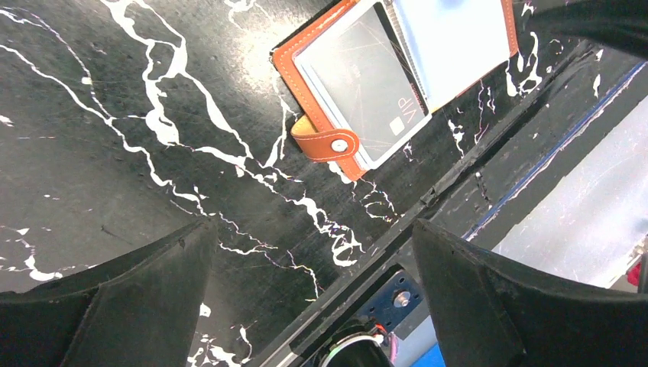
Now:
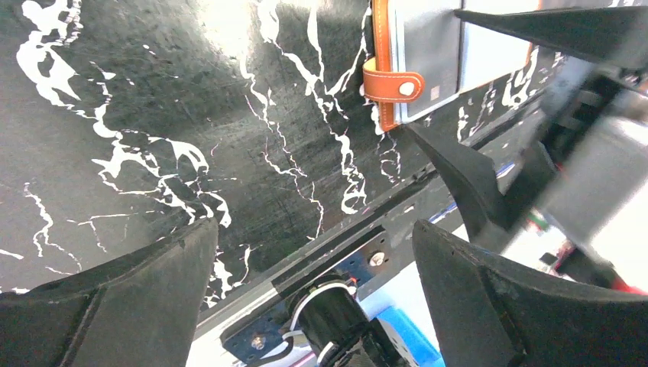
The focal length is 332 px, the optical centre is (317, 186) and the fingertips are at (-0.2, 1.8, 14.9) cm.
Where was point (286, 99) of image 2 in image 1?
[217, 188]
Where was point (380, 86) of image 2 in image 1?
[313, 148]
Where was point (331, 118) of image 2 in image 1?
[280, 188]
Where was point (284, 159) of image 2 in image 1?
[243, 241]
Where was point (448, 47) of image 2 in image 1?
[393, 76]
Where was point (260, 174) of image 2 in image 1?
[223, 262]
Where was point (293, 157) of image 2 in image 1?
[252, 236]
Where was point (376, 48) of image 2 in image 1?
[302, 106]
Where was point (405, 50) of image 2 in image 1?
[335, 98]
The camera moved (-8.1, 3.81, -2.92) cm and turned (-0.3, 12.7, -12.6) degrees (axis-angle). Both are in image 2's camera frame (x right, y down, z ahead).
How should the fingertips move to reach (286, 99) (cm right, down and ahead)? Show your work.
Same point in image 1: (217, 188)
Lens distortion: small
Without the rotation = (217, 188) rotated by (0.3, -12.7, 12.6) degrees = (133, 154)
Shift in x = 133 - 286 = -153 px
Pixels from centre = 133 - 317 = -184 px
Depth = (focal length * move right - pixels from centre * move ahead) / shift = (332 * (-8.1) - (-184) * (-2.92)) / (-153) = (-2689.2 - 537.28) / (-153) = -3226.48 / (-153) = 21.1 cm
Right of the camera = (x - centre x) * depth / focal length = (286 - 317) * 21.1 / 332 = -2.0 cm
Down from the camera = (y - centre y) * depth / focal length = (99 - 186) * 21.1 / 332 = -5.5 cm
Offset = (right, down, depth) - fingertips = (-2.0, -5.5, 21.1) - (-0.2, 1.8, 14.9) = (-1.8, -7.3, 6.2) cm
Would the fingertips close on that exact spot? no
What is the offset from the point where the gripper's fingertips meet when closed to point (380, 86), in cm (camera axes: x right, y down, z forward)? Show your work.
Same point in image 1: (313, 148)
Lens distortion: small
Without the rotation = (313, 148) rotated by (0.3, -12.7, 12.6) degrees = (248, 137)
Shift in x = 248 - 380 = -132 px
Pixels from centre = 248 - 317 = -69 px
Depth = (focal length * move right - pixels from centre * move ahead) / shift = (332 * (-8.1) - (-69) * (-2.92)) / (-132) = (-2689.2 - 201.48) / (-132) = -2890.68 / (-132) = 21.9 cm
Right of the camera = (x - centre x) * depth / focal length = (380 - 317) * 21.9 / 332 = 4.2 cm
Down from the camera = (y - centre y) * depth / focal length = (86 - 186) * 21.9 / 332 = -6.6 cm
Offset = (right, down, depth) - fingertips = (4.2, -6.6, 21.9) - (-0.2, 1.8, 14.9) = (4.4, -8.4, 7.0) cm
Would the fingertips close on that exact spot? no
